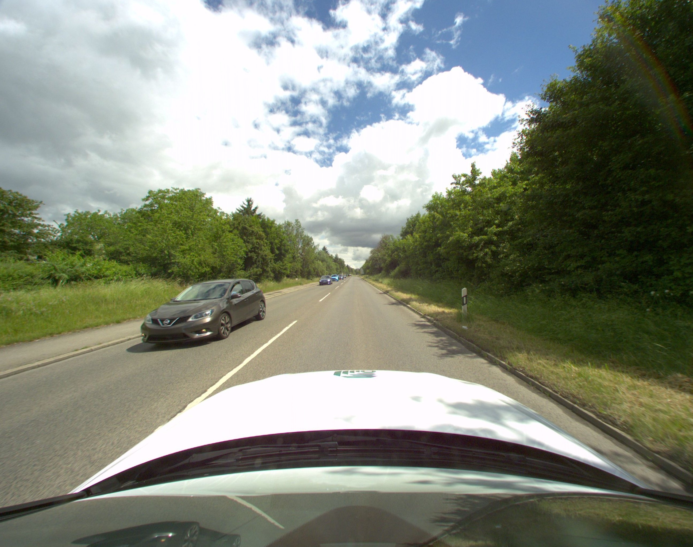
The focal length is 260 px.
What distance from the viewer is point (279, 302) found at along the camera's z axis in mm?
15279

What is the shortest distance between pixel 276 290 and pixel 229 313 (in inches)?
824

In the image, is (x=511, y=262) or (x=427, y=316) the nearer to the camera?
(x=427, y=316)

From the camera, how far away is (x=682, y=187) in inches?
212

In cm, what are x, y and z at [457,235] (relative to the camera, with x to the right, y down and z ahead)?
(435, -149, 1069)

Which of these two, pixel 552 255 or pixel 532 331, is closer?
pixel 532 331

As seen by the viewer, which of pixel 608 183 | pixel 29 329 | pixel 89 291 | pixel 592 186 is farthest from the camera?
pixel 89 291

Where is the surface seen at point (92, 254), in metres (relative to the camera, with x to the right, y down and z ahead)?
(-27.50, -1.86, 27.58)

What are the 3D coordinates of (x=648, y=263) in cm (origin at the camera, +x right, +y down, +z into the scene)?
(737, -21, 642)

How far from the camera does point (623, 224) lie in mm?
6520

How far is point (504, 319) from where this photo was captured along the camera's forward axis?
25.7 ft

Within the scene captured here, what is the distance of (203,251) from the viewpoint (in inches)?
822

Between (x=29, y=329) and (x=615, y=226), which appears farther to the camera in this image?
(x=29, y=329)

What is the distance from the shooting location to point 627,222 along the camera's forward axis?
6456 mm

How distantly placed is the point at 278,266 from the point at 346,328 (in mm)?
32288

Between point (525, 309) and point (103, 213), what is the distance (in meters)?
59.0

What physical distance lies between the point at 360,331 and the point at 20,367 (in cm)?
677

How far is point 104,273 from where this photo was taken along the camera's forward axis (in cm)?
1511

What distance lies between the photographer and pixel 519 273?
960cm

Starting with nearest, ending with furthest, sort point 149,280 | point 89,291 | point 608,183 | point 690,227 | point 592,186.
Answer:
point 690,227
point 608,183
point 592,186
point 89,291
point 149,280

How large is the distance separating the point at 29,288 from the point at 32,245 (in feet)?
32.1

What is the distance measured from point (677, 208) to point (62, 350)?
14.2 m

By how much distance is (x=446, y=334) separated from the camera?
20.8ft
